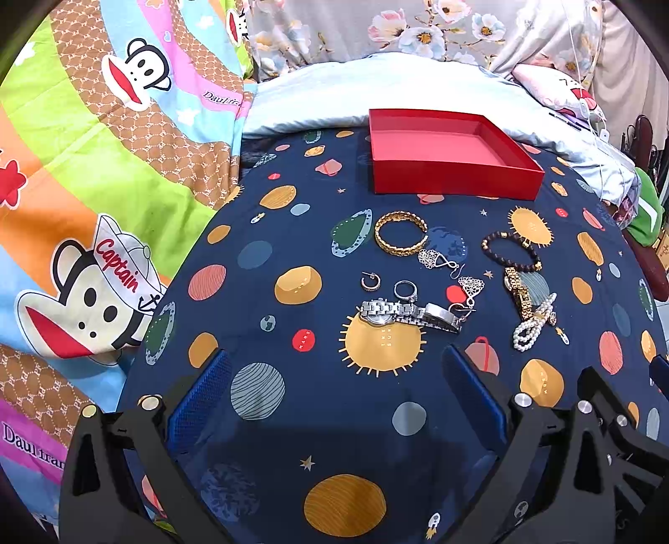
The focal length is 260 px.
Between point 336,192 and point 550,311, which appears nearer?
point 550,311

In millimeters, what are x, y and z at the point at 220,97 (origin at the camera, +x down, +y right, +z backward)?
(-465, -303, -521)

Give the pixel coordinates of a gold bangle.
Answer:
(400, 233)

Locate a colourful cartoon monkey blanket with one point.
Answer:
(84,209)

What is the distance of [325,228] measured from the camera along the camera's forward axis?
28.8cm

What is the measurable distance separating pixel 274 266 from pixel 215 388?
0.178 metres

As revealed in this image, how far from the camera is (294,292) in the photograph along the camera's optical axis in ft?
0.781

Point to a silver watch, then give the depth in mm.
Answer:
[408,314], 205 mm

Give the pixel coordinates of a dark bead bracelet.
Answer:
[511,247]

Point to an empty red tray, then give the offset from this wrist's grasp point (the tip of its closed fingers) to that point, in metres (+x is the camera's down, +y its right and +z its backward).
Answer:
(453,176), offset (-0.152, 0.147, -0.148)

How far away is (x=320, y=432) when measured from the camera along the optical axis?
15.7 centimetres

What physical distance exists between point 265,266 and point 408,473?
23.0 centimetres

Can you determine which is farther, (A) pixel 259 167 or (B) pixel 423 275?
(A) pixel 259 167

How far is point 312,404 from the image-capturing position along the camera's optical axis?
0.171 metres

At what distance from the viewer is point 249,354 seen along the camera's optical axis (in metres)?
0.202

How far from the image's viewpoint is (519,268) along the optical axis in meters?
0.217

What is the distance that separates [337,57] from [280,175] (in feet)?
3.350

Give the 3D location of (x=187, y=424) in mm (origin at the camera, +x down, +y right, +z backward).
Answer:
(51, -49, -65)

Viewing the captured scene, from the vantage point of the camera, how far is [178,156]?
383 mm

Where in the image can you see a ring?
[404, 290]

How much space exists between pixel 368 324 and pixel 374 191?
187 millimetres

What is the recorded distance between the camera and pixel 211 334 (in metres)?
0.218

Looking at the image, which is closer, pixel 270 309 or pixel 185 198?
pixel 270 309
